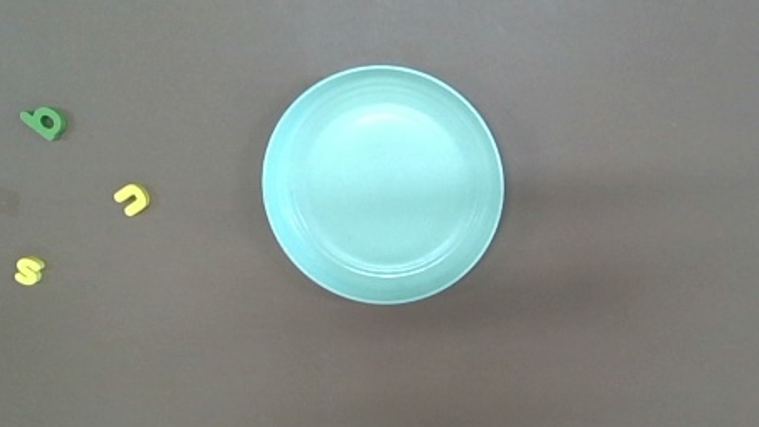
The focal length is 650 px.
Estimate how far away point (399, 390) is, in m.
0.592
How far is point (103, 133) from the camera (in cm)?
55.1
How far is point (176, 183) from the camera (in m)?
0.559
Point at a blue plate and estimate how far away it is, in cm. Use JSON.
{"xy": [382, 176], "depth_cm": 54.4}
